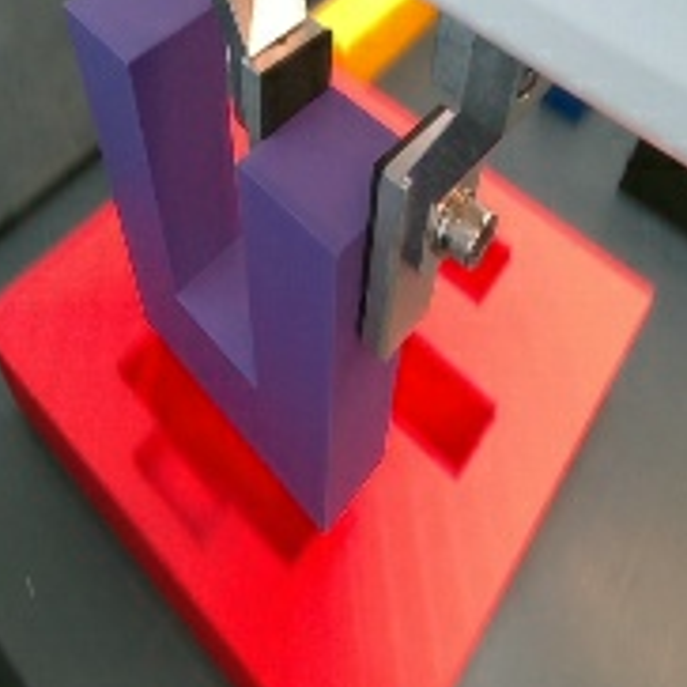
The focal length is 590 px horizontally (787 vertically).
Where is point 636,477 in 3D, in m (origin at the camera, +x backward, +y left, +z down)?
(-0.315, -0.151, 0.053)

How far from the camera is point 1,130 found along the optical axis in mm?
351

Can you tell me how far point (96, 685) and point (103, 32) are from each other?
0.20m

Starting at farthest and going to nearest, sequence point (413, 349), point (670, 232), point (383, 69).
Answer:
point (383, 69)
point (670, 232)
point (413, 349)

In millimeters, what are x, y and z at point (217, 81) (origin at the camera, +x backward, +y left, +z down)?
(-175, 38, -58)

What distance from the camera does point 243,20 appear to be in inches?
5.03

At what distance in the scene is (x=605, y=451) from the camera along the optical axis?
321 millimetres

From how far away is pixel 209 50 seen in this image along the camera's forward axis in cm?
16.8

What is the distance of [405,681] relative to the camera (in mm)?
204

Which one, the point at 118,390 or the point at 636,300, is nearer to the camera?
the point at 118,390

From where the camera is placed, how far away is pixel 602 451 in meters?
0.32

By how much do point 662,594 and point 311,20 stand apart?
0.26m

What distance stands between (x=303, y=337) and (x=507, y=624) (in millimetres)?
182

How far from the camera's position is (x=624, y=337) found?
28.8cm

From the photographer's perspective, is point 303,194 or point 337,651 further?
point 337,651

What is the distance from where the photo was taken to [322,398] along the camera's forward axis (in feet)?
0.50

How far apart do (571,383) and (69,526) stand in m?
0.24

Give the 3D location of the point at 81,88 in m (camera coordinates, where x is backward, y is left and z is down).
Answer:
(-0.383, 0.173, -0.126)

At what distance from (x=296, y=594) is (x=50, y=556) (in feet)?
0.43

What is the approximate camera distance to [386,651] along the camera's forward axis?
0.684 ft

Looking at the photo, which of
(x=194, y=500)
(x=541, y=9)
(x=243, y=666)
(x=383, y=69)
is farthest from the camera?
(x=383, y=69)

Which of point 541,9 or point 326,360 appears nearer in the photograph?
point 541,9

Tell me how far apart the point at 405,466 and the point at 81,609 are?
0.503 ft
